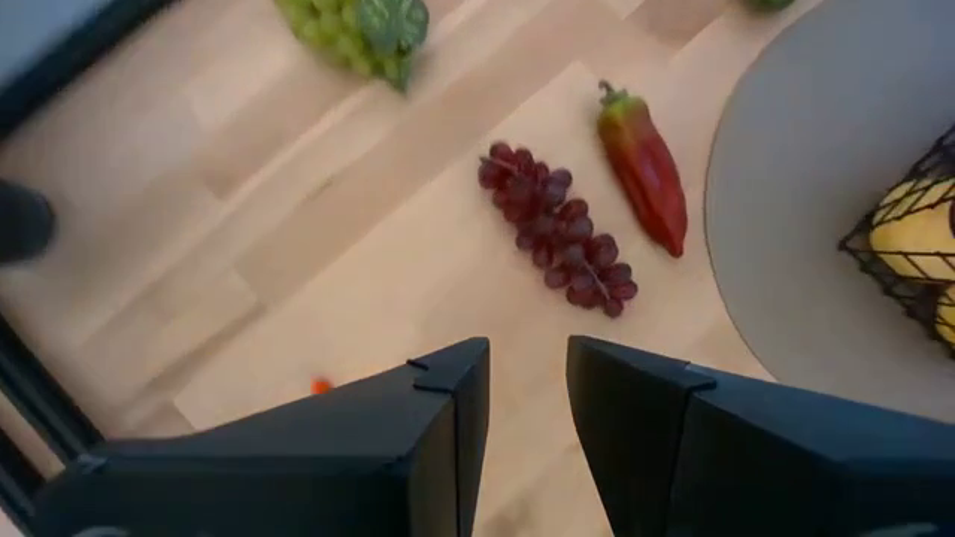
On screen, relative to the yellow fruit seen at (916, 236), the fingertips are lower.
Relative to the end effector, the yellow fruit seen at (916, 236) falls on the right.
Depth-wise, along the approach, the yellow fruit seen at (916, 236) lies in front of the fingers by 24.3 cm.
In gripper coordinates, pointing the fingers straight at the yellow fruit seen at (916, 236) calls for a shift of 30.8 cm to the right and 3.9 cm down.
